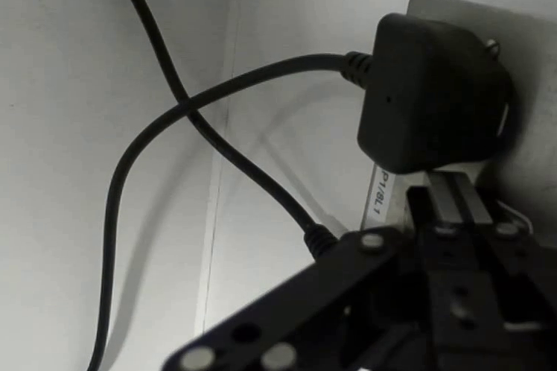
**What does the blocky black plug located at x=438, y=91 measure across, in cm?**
4.6 centimetres, roughly.

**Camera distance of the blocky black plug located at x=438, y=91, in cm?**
The camera is 14.9 centimetres from the blocky black plug located at x=438, y=91.

